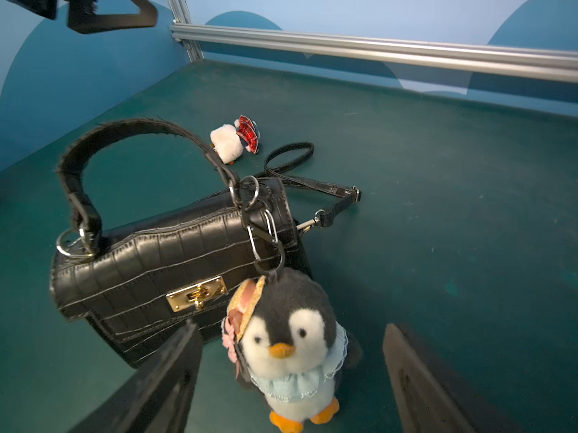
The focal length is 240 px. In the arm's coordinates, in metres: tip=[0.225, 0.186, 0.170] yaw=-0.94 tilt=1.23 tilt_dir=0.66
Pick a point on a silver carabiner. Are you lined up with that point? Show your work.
Silver carabiner: pixel (264, 239)
Where the gripper would land if lowered straight down: (301, 391)
Error right in the image ~ -0.020 m
Error up in the image ~ 0.076 m
Image right, in the arm's axes = (cos(yaw), sin(yaw)) = (cos(-0.94), sin(-0.94)) = (0.590, -0.808)
Image up, in the arm's axes = (-sin(yaw), cos(yaw)) = (0.808, 0.590)
Move = error right * image right + error up * image up = -0.020 * (0.590, -0.808) + 0.076 * (0.808, 0.590) = (0.050, 0.061) m
Target = tip + move = (0.225, 0.186) + (0.050, 0.061) = (0.275, 0.247) m
Distance to move = sqrt(0.050**2 + 0.061**2) = 0.079 m
Lined up (within 0.02 m)? 0.079 >= 0.02, so no
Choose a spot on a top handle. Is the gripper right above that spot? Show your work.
Top handle: pixel (120, 130)
Where the gripper would land if lowered straight down: (301, 391)
Error right in the image ~ -0.110 m
Error up in the image ~ 0.119 m
Image right, in the arm's axes = (cos(yaw), sin(yaw)) = (cos(-0.94), sin(-0.94)) = (0.590, -0.808)
Image up, in the arm's axes = (-sin(yaw), cos(yaw)) = (0.808, 0.590)
Move = error right * image right + error up * image up = -0.110 * (0.590, -0.808) + 0.119 * (0.808, 0.590) = (0.031, 0.159) m
Target = tip + move = (0.225, 0.186) + (0.031, 0.159) = (0.256, 0.345) m
Distance to move = sqrt(0.031**2 + 0.159**2) = 0.162 m
Lined up (within 0.02 m)? 0.162 >= 0.02, so no
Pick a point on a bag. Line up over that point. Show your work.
Bag: pixel (151, 270)
Where the gripper would land if lowered straight down: (301, 391)
Error right in the image ~ -0.103 m
Error up in the image ~ 0.061 m
Image right, in the arm's axes = (cos(yaw), sin(yaw)) = (cos(-0.94), sin(-0.94)) = (0.590, -0.808)
Image up, in the arm's axes = (-sin(yaw), cos(yaw)) = (0.808, 0.590)
Move = error right * image right + error up * image up = -0.103 * (0.590, -0.808) + 0.061 * (0.808, 0.590) = (-0.011, 0.119) m
Target = tip + move = (0.225, 0.186) + (-0.011, 0.119) = (0.214, 0.305) m
Distance to move = sqrt((-0.011)**2 + 0.119**2) = 0.120 m
Lined up before the move (within 0.02 m)? 0.120 >= 0.02, so no
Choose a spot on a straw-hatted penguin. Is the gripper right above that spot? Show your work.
Straw-hatted penguin: pixel (292, 353)
Where the gripper would land if lowered straight down: (301, 391)
Error right in the image ~ -0.003 m
Error up in the image ~ 0.012 m
Image right, in the arm's axes = (cos(yaw), sin(yaw)) = (cos(-0.94), sin(-0.94)) = (0.590, -0.808)
Image up, in the arm's axes = (-sin(yaw), cos(yaw)) = (0.808, 0.590)
Move = error right * image right + error up * image up = -0.003 * (0.590, -0.808) + 0.012 * (0.808, 0.590) = (0.008, 0.010) m
Target = tip + move = (0.225, 0.186) + (0.008, 0.010) = (0.233, 0.196) m
Distance to move = sqrt(0.008**2 + 0.010**2) = 0.013 m
Lined up (within 0.02 m)? 0.013 < 0.02, so yes
